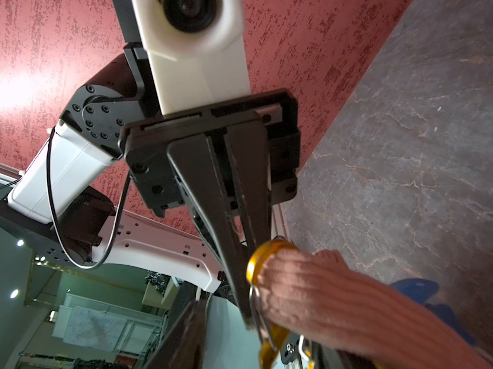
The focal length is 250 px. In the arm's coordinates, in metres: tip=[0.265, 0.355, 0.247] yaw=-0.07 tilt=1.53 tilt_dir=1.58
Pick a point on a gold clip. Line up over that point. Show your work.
Gold clip: at (277, 335)
Going straight down, the gripper lands at: (256, 314)
Gap right in the picture ~ 0.005 m
Gap up in the picture ~ -0.008 m
Picture right, in the arm's axes = (cos(yaw), sin(yaw)) = (cos(-0.07), sin(-0.07)) = (0.998, -0.070)
Picture up, in the arm's axes = (-sin(yaw), cos(yaw)) = (0.070, 0.998)
Move = gap right * picture right + gap up * picture up = 0.005 * (0.998, -0.070) + (-0.008) * (0.070, 0.998) = (0.004, -0.008) m
Target = tip + move = (0.265, 0.355) + (0.004, -0.008) = (0.269, 0.347) m
Length of the move = sqrt(0.004**2 + (-0.008)**2) = 0.009 m
Lined up to begin with (within 0.02 m)? 0.009 < 0.02, so yes
